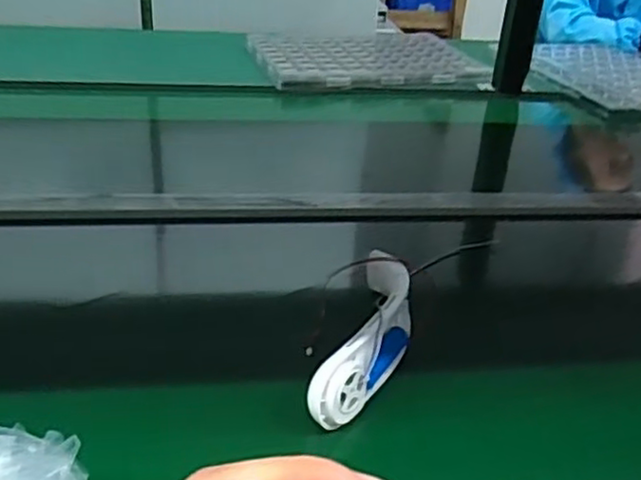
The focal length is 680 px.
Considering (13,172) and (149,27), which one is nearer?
(149,27)

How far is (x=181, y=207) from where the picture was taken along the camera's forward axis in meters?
0.761

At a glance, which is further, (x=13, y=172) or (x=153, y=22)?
(x=13, y=172)

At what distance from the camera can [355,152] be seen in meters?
1.809

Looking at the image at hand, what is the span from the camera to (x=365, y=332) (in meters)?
0.505

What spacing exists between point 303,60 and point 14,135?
2.736 feet

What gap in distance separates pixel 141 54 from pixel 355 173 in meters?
0.629

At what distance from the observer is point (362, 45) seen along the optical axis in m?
1.398

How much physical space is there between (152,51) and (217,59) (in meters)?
0.210

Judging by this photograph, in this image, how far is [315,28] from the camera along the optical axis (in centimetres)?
152.3

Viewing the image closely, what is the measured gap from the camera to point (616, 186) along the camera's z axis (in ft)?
6.066

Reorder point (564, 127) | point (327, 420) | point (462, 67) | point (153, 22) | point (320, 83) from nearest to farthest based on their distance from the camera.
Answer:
point (327, 420) → point (320, 83) → point (462, 67) → point (153, 22) → point (564, 127)

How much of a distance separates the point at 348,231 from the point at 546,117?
0.612m

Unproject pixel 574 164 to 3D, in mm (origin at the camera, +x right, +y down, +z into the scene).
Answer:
(703, -209, 1862)

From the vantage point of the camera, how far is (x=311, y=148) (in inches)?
70.15

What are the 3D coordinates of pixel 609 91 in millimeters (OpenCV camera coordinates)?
(527, -271, 1225)

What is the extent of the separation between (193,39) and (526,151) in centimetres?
94.8

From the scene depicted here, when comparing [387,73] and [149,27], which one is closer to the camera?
[387,73]

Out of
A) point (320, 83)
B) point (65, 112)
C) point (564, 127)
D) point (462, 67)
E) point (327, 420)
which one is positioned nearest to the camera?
point (327, 420)

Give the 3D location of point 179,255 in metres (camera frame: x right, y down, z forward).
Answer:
(-0.392, 0.043, 1.878)

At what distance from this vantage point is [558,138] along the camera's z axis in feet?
6.094

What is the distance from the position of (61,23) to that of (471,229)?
1.015 meters

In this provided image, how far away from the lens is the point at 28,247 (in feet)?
5.902
